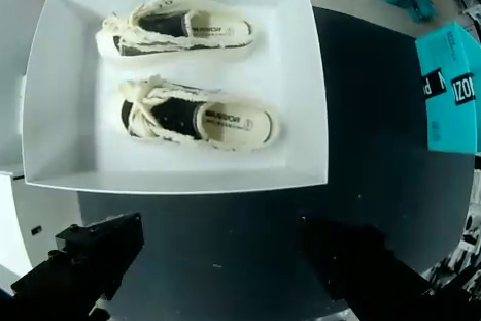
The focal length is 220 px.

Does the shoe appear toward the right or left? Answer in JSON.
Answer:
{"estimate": "left"}
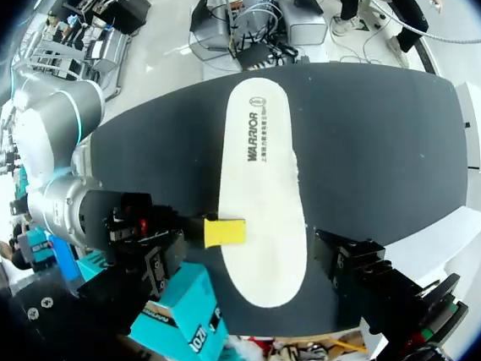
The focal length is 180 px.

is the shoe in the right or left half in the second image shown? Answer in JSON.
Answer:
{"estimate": "right"}
